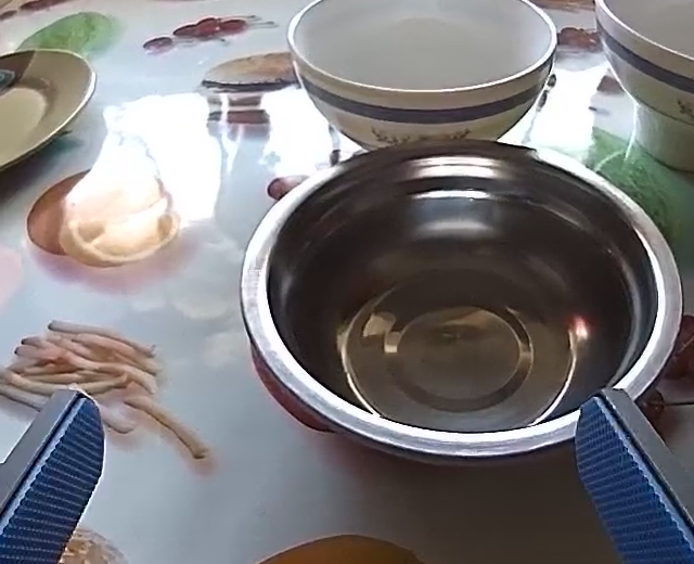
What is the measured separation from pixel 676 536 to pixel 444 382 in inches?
5.34

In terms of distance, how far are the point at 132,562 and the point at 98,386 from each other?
68mm

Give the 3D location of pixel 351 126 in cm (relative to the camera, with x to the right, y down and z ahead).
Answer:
(0.2, -5.9, 25.1)

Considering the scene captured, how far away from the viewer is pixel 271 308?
0.19 metres

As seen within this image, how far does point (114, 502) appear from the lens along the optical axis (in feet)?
0.61

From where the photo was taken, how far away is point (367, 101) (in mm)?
232

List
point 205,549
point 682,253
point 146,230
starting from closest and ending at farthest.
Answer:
1. point 205,549
2. point 682,253
3. point 146,230

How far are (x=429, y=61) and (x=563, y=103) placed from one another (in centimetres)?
8.2

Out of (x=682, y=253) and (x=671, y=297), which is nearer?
(x=671, y=297)

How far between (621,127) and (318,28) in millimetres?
157

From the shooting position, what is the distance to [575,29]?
0.39 meters

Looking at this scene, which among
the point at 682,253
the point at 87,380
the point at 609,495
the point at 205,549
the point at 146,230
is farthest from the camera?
the point at 146,230

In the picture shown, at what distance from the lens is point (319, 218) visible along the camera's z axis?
0.22 meters

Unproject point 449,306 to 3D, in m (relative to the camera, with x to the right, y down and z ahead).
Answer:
(0.035, 0.009, 0.228)

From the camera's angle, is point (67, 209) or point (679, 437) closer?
point (679, 437)

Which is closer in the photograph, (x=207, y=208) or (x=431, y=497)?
(x=431, y=497)

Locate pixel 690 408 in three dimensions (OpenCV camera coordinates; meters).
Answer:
(0.110, 0.043, 0.193)

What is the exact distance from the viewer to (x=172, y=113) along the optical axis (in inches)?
13.55

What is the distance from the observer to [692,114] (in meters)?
0.24

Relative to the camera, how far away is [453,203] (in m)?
0.23

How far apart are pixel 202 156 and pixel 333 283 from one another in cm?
12.6

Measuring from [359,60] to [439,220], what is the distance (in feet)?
0.33

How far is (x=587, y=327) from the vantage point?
210 millimetres
